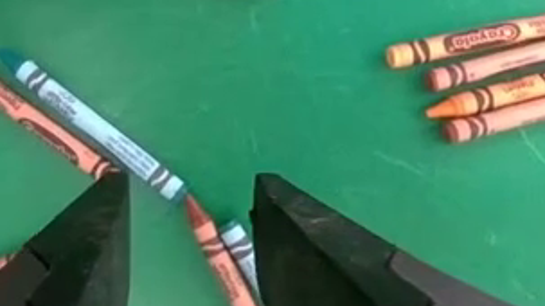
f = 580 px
**dist the spot at pixel x=99, y=132 to the spot at pixel x=146, y=78? (in m) Roughly is fine.**
Somewhere around 0.03 meters.

**Which of the spot at pixel x=92, y=92 or the spot at pixel x=121, y=303 is the shorter distance from the camera?**
It looks like the spot at pixel x=121, y=303 is nearer.

**From where this photo was taken, how far away is the spot at pixel x=99, y=132? (in m) Roughly is fine.**
Its depth is about 0.21 meters.

